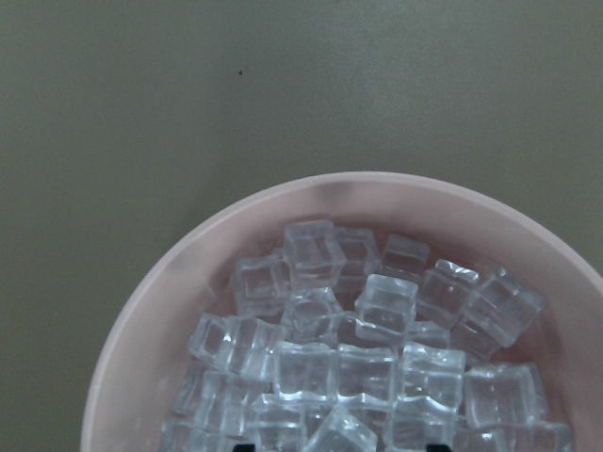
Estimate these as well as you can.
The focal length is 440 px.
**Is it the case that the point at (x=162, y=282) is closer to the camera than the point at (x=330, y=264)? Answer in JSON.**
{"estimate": true}

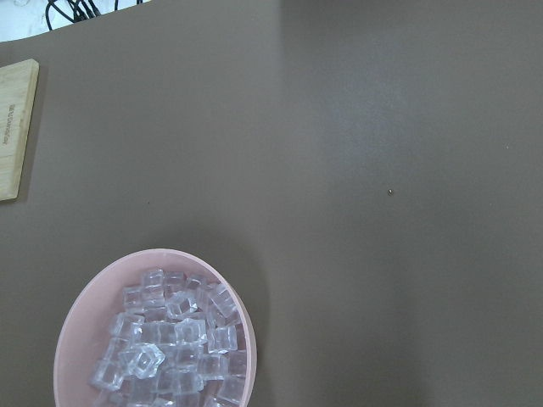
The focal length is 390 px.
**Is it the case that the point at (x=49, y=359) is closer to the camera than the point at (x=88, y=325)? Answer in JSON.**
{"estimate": false}

